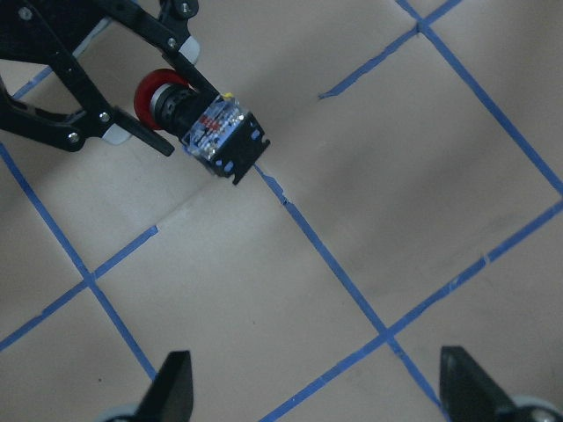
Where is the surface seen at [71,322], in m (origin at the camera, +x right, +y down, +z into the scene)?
(-0.248, 0.130, 0.478)

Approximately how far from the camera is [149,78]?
10.81 inches

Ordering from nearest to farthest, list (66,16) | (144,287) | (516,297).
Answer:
(66,16) → (516,297) → (144,287)

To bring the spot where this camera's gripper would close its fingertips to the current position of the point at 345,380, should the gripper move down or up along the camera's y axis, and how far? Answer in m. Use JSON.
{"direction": "down", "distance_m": 0.125}

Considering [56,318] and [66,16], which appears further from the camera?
[56,318]

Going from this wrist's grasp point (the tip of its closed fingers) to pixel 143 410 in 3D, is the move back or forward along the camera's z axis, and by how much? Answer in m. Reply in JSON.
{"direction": "back", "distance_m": 0.050}

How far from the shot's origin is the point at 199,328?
46.1cm

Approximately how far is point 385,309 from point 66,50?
370 millimetres

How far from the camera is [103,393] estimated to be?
46.9cm

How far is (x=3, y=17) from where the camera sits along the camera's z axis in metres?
0.205

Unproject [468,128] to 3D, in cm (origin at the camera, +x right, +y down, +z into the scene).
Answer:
(19.9, -8.9, 44.0)

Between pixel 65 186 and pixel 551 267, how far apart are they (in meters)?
0.549

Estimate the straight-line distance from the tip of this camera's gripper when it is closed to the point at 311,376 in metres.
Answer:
0.310

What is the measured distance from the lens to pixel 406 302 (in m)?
0.437

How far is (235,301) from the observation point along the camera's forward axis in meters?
0.458

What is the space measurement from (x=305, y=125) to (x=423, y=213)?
0.161 m

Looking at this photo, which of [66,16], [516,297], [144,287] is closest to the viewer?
[66,16]

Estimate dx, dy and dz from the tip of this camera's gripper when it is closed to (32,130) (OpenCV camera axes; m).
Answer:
(-0.161, -0.106, 0.082)

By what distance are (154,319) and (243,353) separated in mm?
109

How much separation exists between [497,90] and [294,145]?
226 mm

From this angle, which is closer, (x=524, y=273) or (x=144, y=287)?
(x=524, y=273)

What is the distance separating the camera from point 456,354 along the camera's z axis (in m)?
0.135

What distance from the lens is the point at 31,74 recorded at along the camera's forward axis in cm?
50.1

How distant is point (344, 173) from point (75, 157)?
319 mm

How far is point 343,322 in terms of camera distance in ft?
1.455

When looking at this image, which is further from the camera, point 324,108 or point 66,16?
point 324,108

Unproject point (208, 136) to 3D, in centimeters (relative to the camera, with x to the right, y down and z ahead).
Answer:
(-4.9, -4.9, 26.7)
